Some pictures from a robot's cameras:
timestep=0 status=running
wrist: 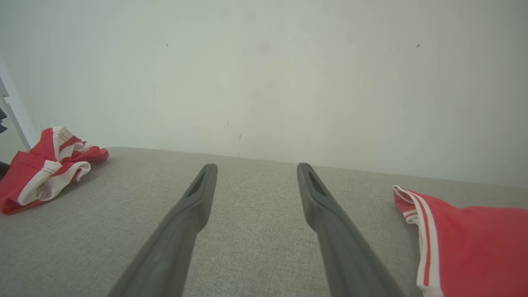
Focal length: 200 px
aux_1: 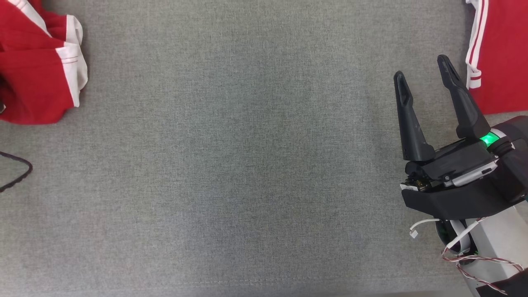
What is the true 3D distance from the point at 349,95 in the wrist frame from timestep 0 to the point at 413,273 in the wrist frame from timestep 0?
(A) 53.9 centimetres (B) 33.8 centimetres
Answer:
(B) 33.8 centimetres
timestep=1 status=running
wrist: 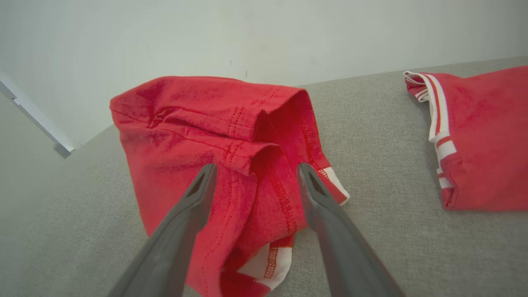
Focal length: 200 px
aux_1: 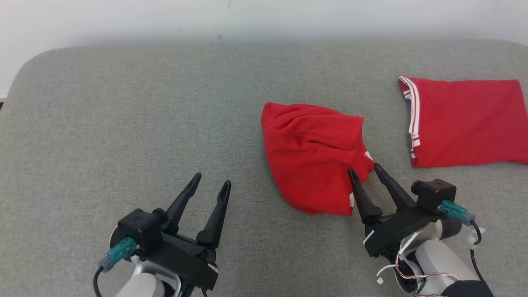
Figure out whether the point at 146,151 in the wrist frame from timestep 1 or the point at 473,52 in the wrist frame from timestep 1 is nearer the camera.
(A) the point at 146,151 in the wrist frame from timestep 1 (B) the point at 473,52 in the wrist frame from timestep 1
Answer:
(A) the point at 146,151 in the wrist frame from timestep 1
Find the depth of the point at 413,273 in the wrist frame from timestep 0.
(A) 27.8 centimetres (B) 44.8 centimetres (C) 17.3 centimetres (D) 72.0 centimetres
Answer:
(C) 17.3 centimetres
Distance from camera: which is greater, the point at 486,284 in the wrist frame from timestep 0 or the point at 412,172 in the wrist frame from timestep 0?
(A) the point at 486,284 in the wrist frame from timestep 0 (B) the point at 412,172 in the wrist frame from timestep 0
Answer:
(B) the point at 412,172 in the wrist frame from timestep 0
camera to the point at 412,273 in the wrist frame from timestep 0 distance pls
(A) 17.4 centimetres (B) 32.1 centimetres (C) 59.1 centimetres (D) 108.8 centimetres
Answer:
(A) 17.4 centimetres
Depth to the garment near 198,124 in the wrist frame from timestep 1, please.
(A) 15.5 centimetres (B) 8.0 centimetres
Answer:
(A) 15.5 centimetres
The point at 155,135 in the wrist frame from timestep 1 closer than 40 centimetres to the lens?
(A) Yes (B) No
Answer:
(A) Yes
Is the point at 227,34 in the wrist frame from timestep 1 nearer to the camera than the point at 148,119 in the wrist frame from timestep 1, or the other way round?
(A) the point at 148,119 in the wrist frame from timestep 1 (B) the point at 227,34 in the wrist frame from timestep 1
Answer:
(A) the point at 148,119 in the wrist frame from timestep 1
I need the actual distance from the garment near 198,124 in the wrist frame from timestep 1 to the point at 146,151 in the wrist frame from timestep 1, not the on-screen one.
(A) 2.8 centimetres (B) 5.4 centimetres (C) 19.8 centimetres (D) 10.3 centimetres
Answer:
(B) 5.4 centimetres
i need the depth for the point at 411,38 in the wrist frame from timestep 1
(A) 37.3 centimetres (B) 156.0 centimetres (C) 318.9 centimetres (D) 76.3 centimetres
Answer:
(A) 37.3 centimetres
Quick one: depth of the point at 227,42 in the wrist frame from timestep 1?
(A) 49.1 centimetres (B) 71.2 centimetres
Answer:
(A) 49.1 centimetres
